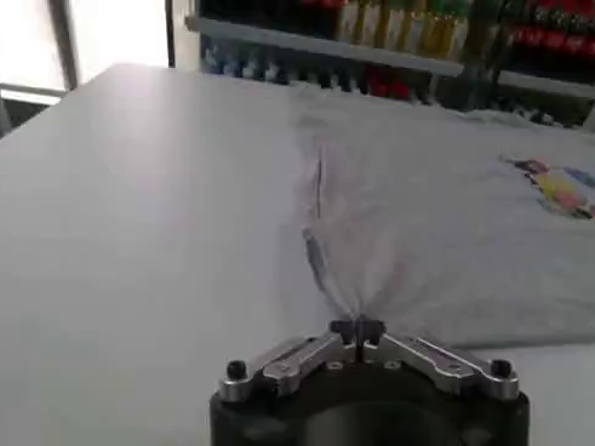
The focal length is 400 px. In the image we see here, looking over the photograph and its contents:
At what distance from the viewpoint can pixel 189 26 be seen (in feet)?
4.07

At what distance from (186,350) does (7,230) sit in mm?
161

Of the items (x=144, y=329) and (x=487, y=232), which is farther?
(x=487, y=232)

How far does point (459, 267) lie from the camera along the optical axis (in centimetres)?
30.5

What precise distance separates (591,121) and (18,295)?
1520 mm

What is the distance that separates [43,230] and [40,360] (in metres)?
0.11

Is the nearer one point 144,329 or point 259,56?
point 144,329

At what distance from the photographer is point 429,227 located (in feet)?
1.14

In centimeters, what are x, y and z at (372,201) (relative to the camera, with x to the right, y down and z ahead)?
(7.1, -2.0, 37.0)

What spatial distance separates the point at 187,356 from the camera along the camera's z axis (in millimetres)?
219

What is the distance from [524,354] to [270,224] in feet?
0.67

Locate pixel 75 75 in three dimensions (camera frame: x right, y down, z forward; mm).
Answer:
(-1009, -674, 1924)

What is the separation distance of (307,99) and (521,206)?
0.32 metres

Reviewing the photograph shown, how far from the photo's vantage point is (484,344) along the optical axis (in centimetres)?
24.5

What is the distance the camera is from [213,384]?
207 mm

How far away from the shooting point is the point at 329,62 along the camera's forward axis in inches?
58.62

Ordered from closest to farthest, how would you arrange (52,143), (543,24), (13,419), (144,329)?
(13,419) < (144,329) < (52,143) < (543,24)

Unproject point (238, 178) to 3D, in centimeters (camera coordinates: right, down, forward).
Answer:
(-5.4, -4.1, 37.7)

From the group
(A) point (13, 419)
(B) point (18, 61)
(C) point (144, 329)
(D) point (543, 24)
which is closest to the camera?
(A) point (13, 419)

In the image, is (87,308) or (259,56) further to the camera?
(259,56)

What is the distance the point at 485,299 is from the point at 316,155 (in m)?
0.23

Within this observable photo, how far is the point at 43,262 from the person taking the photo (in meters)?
0.26

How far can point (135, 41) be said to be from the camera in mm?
1879
